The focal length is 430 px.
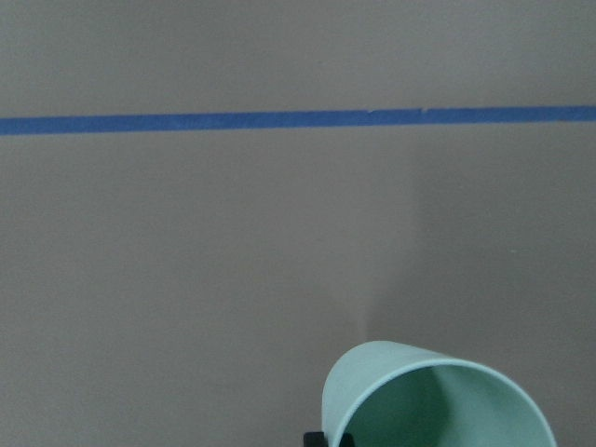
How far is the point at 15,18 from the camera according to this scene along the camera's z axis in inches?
9.73

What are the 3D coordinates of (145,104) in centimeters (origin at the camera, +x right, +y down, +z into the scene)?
(-8.8, -7.0, 25.0)

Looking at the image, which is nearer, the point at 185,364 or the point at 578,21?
the point at 185,364

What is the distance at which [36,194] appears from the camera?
0.244m

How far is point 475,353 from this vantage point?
9.99 inches

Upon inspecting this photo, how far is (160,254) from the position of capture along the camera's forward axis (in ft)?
0.809

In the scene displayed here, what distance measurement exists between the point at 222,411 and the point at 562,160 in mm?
251

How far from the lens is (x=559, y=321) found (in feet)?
0.844

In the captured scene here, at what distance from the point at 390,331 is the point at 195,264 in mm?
120

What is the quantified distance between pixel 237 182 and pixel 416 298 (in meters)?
0.125

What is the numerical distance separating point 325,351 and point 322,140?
12.3cm

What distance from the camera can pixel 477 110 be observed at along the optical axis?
0.261 m

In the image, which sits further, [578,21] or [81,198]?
[578,21]

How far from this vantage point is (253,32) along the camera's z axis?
0.255 metres

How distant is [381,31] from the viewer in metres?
0.259

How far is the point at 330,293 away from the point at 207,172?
0.100 meters

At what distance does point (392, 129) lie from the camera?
25.7 cm

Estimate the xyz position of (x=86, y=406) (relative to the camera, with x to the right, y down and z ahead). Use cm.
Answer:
(-11.8, 10.1, 24.1)

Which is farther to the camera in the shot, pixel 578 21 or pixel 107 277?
pixel 578 21

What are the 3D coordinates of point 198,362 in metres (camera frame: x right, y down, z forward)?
(-0.056, 0.078, 0.245)

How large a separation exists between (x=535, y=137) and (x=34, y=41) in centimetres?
30.1
